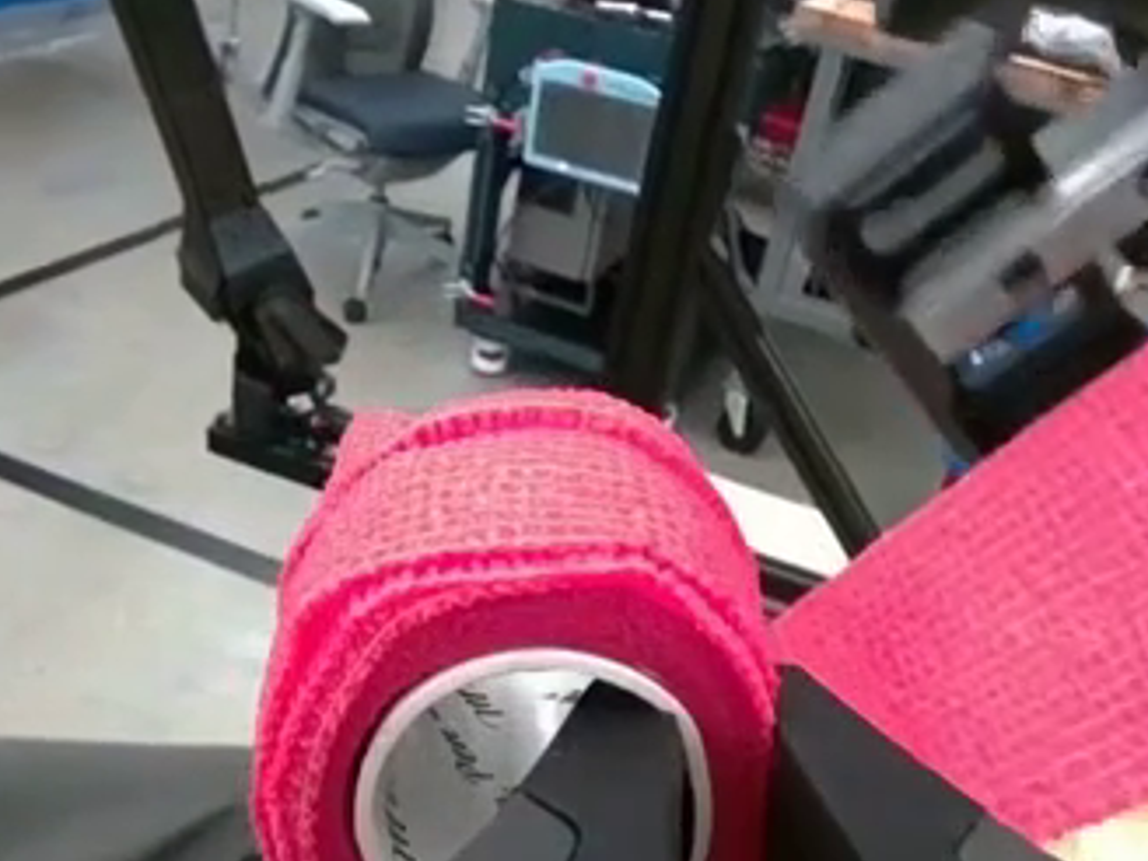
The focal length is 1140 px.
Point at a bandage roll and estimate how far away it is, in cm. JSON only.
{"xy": [516, 561], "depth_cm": 9.1}
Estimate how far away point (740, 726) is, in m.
0.092
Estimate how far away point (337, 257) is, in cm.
318.8
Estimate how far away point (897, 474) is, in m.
2.657
